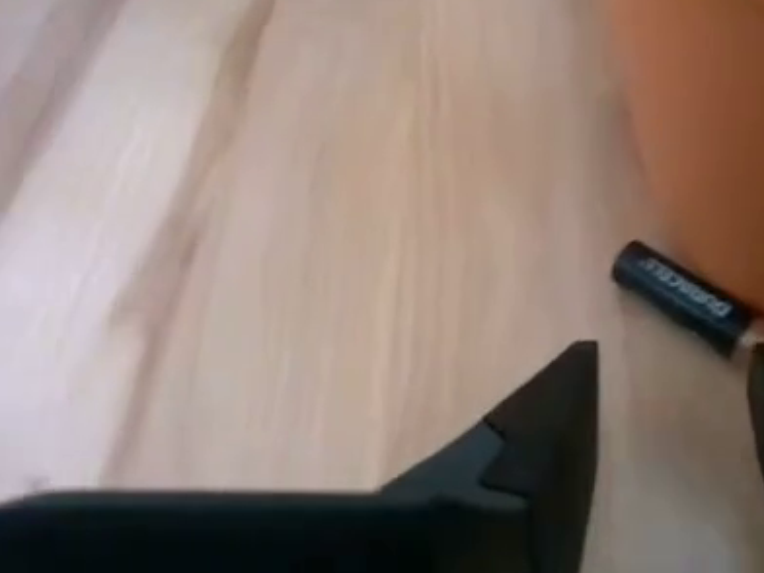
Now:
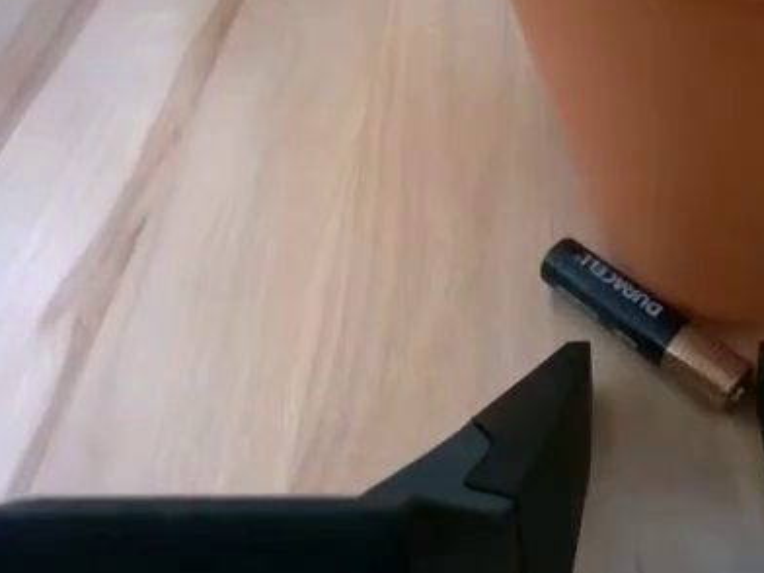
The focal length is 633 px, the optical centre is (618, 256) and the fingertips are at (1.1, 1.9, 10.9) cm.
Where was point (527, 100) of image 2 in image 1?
[574, 103]
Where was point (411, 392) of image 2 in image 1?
[494, 380]
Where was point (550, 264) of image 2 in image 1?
[621, 266]
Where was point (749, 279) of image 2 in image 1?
out of view
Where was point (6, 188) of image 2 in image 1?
[56, 191]
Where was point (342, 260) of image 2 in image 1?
[409, 258]
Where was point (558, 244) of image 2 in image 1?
[626, 247]
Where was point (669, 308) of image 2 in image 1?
[737, 308]
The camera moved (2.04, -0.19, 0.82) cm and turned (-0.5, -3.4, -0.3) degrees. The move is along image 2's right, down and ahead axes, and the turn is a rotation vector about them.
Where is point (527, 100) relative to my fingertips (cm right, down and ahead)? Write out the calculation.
In image 1: (574, 103)
Lens distortion: small
With the camera's turn undone = (574, 103) rotated by (0.5, 3.4, 0.3) degrees = (612, 97)
Disparity in x = 612 - 527 = 85 px
Pixels from centre = 612 - 618 = -6 px
Depth = (focal length * move right - pixels from centre * move ahead) / disparity = (633 * 2.04 - (-6) * 0.82) / 85 = (1291.32 - (-4.92)) / 85 = 1296.24 / 85 = 15.2 cm
Right of the camera = (x - centre x) * depth / focal length = (527 - 618) * 15.2 / 633 = -2.2 cm
Down from the camera = (y - centre y) * depth / focal length = (100 - 256) * 15.2 / 633 = -3.7 cm
From the fingertips = (right, down, depth) - fingertips = (-2.2, -3.7, 15.2) - (1.1, 1.9, 10.9) = (-3.3, -5.6, 4.3) cm
Would the fingertips close on that exact spot? no
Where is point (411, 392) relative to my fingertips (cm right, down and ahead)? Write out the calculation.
In image 1: (494, 380)
Lens distortion: small
With the camera's turn undone = (494, 380) rotated by (0.5, 3.4, 0.3) degrees = (532, 373)
Disparity in x = 532 - 411 = 121 px
Pixels from centre = 532 - 618 = -86 px
Depth = (focal length * move right - pixels from centre * move ahead) / disparity = (633 * 2.04 - (-86) * 0.82) / 121 = (1291.32 - (-70.52)) / 121 = 1361.84 / 121 = 11.3 cm
Right of the camera = (x - centre x) * depth / focal length = (411 - 618) * 11.3 / 633 = -3.7 cm
Down from the camera = (y - centre y) * depth / focal length = (392 - 256) * 11.3 / 633 = 2.4 cm
From the fingertips = (right, down, depth) - fingertips = (-3.7, 2.4, 11.3) - (1.1, 1.9, 10.9) = (-4.8, 0.5, 0.4) cm
Would the fingertips close on that exact spot? maybe
